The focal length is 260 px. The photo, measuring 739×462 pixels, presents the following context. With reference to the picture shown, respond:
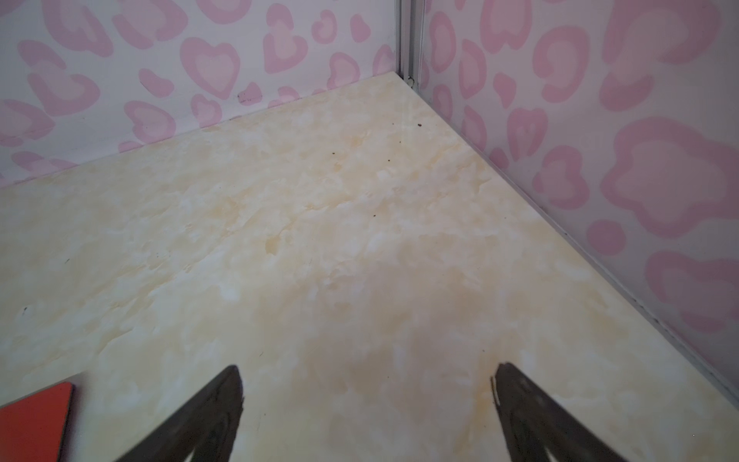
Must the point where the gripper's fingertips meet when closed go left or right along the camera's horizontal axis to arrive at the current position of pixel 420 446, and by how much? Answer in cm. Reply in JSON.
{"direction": "right", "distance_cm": 3.2}

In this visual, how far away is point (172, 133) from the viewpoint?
1.292 feet

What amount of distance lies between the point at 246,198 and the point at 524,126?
31.9cm

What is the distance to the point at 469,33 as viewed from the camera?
1.053 ft

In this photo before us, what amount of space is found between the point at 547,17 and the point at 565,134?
3.92 inches

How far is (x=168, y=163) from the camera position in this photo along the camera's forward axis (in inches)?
13.16

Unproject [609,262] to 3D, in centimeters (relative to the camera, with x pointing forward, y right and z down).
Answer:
(24.8, 23.3, 2.7)

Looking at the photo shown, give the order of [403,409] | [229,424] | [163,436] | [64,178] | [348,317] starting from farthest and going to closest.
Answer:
[64,178], [348,317], [403,409], [229,424], [163,436]

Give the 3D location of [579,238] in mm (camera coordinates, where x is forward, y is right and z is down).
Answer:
(270, 222, 6)

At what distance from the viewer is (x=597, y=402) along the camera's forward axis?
0.156 m

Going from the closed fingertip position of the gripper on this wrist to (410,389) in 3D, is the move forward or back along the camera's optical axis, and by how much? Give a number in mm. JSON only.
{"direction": "forward", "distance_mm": 75}

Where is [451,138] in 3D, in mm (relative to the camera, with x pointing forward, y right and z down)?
(314, 102, -107)

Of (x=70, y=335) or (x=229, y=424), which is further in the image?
(x=70, y=335)

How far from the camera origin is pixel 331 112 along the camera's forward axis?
1.218 feet

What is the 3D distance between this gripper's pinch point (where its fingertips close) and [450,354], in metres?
0.106

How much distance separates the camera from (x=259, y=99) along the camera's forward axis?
0.413m

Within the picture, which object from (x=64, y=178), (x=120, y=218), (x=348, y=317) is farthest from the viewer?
(x=64, y=178)

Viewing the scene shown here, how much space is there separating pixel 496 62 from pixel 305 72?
27.5 centimetres

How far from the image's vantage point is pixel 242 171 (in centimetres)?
31.2

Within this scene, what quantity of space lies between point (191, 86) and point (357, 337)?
1.319 ft

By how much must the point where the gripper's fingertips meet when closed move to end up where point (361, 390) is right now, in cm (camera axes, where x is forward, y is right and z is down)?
(7.7, -0.3, 4.8)

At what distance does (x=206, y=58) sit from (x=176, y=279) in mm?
292

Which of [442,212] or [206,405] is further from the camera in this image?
[442,212]

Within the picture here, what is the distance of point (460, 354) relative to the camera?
0.178 m

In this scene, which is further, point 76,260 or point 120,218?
point 120,218

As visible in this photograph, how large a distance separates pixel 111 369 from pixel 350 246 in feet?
0.655

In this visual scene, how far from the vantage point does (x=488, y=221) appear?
0.239m
